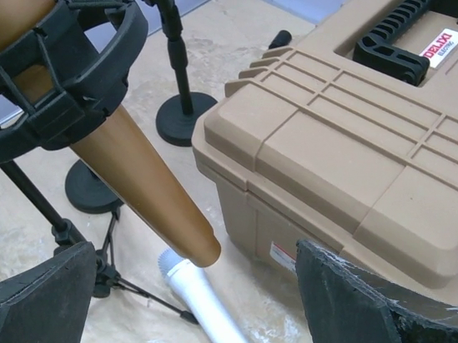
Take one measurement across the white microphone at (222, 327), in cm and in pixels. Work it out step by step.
Actual size ≈ 3.0 cm
Edges: (209, 337), (232, 320)
Apparent size = √((232 − 209)² + (337 − 320)²) = 29 px
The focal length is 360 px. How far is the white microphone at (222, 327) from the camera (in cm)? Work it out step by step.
Distance from the camera = focal length × actual size ÷ apparent size = 360 × 3.0 ÷ 29 = 37.2 cm
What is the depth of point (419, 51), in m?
0.328
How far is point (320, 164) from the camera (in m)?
0.254
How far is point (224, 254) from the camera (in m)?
0.459
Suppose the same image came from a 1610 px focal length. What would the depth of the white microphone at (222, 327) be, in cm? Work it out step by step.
Distance from the camera = focal length × actual size ÷ apparent size = 1610 × 3.0 ÷ 29 = 166.6 cm
